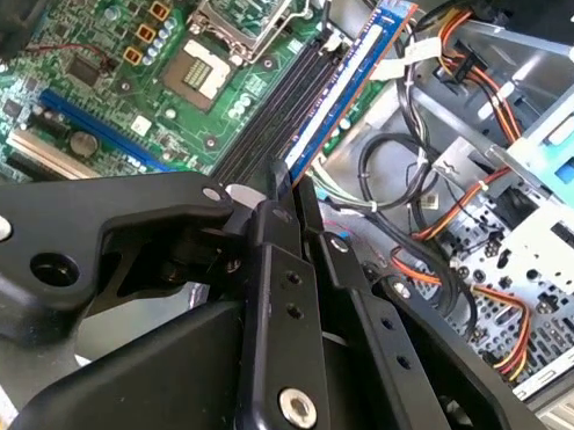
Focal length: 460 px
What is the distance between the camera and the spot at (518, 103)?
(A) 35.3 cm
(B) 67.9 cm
(A) 35.3 cm
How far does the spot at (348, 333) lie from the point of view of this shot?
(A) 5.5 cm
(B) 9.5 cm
(B) 9.5 cm
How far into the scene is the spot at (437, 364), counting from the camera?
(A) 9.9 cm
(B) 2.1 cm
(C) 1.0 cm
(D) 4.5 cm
(A) 9.9 cm
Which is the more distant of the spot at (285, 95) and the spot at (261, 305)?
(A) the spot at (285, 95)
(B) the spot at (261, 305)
(A) the spot at (285, 95)
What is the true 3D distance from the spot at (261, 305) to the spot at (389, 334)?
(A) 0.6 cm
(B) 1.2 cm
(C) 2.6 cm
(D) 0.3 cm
(C) 2.6 cm
